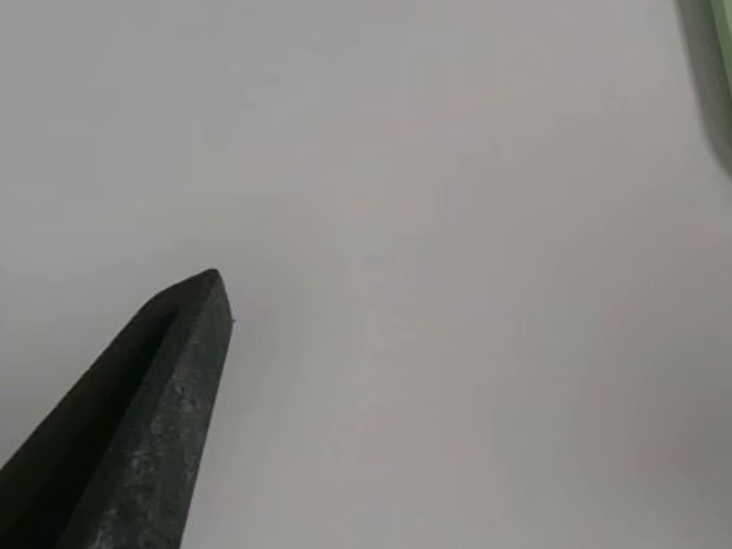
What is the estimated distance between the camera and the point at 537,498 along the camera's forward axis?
269 millimetres

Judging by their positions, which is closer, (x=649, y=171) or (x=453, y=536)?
(x=453, y=536)

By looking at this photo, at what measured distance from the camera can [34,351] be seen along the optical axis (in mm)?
269

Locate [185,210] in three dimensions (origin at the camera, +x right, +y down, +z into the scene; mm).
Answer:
(-50, -18, 279)

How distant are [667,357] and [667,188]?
2.12 inches

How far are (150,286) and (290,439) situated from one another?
0.058m

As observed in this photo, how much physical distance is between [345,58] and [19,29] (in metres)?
0.092

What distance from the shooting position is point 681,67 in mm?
298

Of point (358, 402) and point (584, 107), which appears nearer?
point (358, 402)

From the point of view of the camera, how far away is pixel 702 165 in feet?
0.958

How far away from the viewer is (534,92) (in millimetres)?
293

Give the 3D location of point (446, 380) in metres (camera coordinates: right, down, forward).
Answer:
(0.024, 0.031, 0.274)

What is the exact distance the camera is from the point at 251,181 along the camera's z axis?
0.924 ft

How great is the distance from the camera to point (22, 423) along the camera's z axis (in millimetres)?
265

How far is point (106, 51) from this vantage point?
0.286 m

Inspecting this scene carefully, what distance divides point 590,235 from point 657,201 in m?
0.025

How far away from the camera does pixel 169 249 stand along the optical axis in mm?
276

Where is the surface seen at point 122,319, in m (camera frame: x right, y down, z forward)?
(-0.066, 0.013, 0.272)

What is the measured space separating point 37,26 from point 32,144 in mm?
35

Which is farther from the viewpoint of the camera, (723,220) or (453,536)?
(723,220)

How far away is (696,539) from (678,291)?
0.076 m
